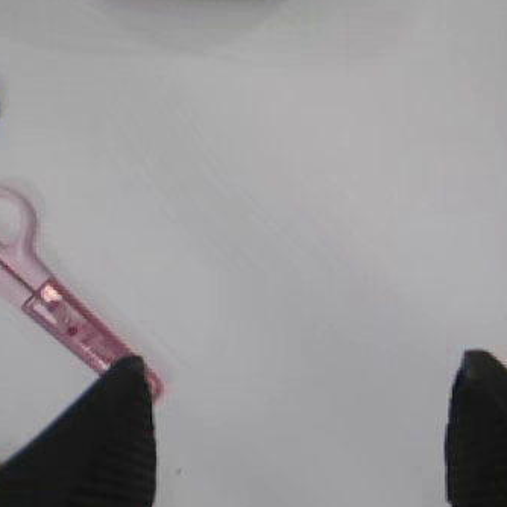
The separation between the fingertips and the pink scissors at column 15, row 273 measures 9.5in.
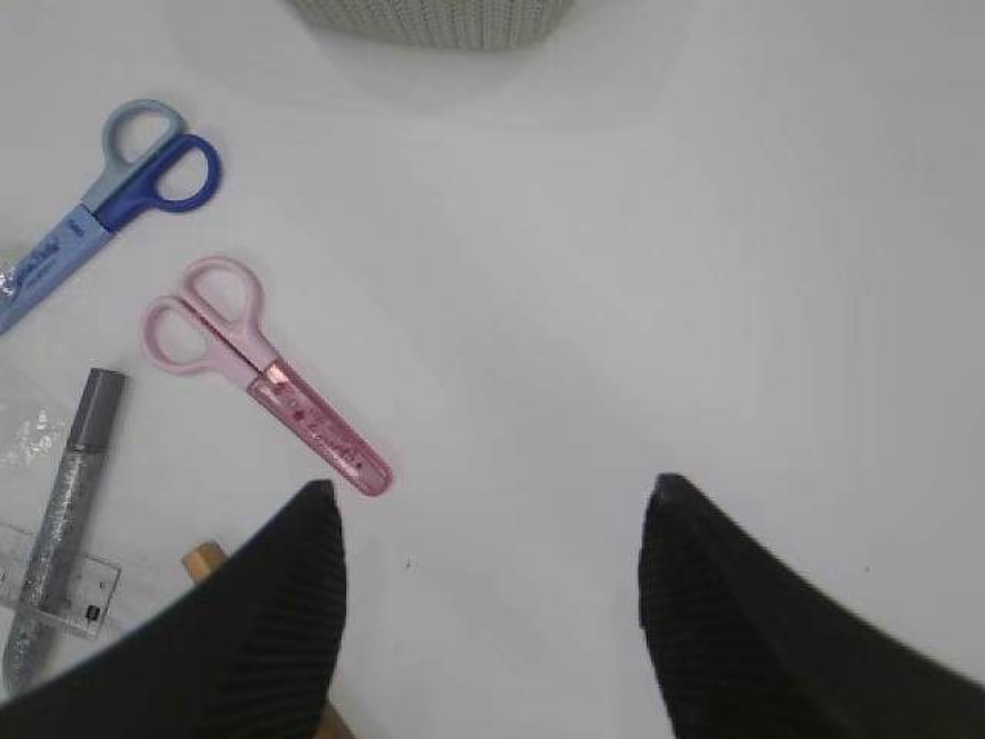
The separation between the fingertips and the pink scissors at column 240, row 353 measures 8.6in.
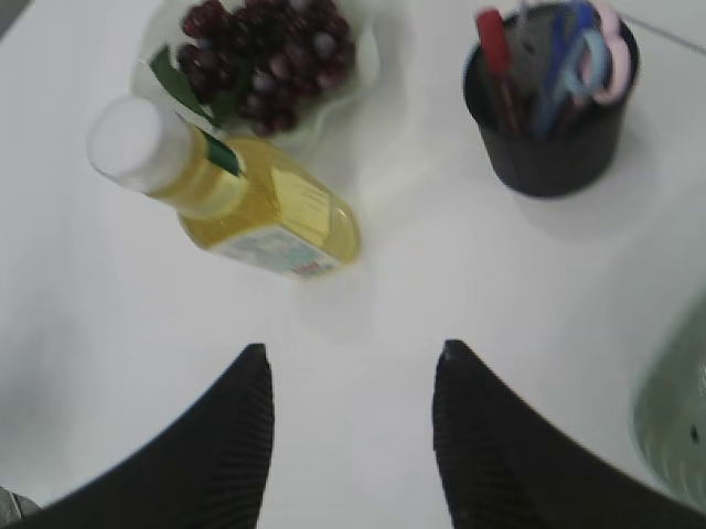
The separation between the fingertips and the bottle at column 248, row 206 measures 6.8in.
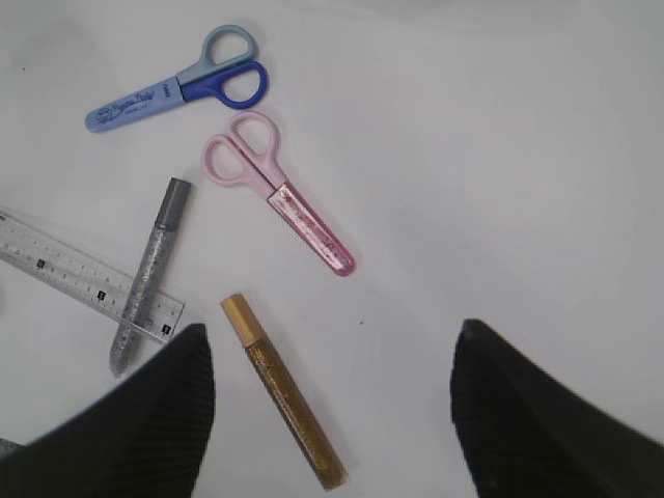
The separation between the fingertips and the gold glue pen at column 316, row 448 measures 8.1in.
